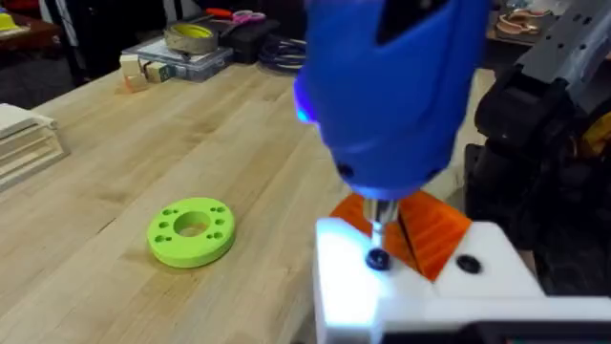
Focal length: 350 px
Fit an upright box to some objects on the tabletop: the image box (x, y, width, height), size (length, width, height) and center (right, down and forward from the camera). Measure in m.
- lime green plastic disc: [147, 198, 88, 71]; [0.083, 0.080, 0.021]; [-0.118, 0.066, 0.365] m

